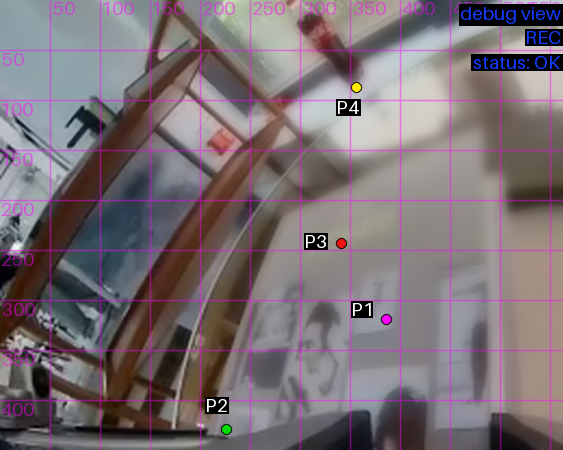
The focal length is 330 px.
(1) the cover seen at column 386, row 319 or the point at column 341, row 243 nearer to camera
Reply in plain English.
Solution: The cover seen at column 386, row 319 is nearer.
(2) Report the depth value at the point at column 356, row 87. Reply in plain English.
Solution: It's roughly 72.5 centimetres from the lens.
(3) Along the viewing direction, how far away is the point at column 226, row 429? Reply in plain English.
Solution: That's 17.0 centimetres.
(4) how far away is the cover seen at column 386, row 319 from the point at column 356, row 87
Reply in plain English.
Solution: roughly 70.8 centimetres
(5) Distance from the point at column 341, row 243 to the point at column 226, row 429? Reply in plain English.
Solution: 11.8 centimetres
